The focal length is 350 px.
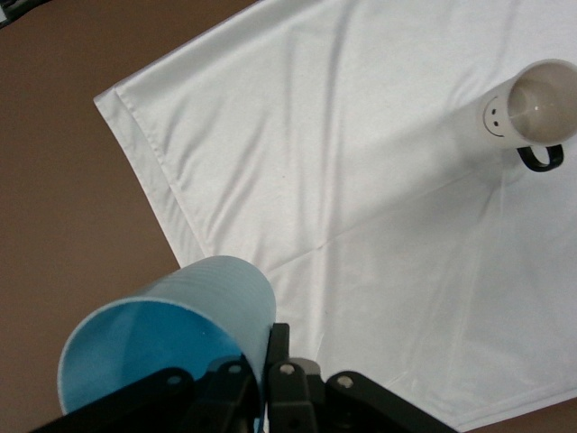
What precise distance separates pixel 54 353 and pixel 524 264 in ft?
2.438

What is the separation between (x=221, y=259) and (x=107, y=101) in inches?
17.53

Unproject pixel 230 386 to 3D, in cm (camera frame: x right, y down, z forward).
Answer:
(-1.9, 5.1, 10.7)

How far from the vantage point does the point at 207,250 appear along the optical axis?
0.529m

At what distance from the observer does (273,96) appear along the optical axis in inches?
19.50

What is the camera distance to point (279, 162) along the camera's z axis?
19.90 inches

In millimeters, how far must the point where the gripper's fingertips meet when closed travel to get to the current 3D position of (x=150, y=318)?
64

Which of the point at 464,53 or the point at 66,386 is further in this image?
the point at 464,53

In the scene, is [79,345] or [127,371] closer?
[79,345]

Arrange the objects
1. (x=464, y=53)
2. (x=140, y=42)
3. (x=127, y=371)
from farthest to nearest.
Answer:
1. (x=140, y=42)
2. (x=464, y=53)
3. (x=127, y=371)

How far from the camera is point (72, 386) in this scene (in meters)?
0.126

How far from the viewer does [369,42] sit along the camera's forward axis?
47.7 cm

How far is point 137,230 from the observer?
536 mm

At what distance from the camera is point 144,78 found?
0.503 metres

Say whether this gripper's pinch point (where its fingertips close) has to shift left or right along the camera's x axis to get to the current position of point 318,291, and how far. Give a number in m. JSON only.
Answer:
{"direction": "right", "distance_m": 0.051}

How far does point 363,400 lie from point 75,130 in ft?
1.907

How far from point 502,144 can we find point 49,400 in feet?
2.630

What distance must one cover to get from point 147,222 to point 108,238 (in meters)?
0.070

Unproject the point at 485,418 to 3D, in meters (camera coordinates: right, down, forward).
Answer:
(0.294, 0.299, 0.524)

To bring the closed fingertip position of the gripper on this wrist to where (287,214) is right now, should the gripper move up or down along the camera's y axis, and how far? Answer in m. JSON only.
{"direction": "up", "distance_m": 0.071}

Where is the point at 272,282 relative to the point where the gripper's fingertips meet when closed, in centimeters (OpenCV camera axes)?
(-1.8, 3.2, 36.2)

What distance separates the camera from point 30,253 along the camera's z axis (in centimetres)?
55.4

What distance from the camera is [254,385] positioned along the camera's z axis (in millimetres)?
117

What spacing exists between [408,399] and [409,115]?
1.383 ft

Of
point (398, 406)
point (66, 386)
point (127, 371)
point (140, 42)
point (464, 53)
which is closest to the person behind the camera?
point (398, 406)

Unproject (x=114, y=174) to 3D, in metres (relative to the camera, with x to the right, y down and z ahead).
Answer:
(-0.270, -0.070, 0.529)

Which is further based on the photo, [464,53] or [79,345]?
[464,53]
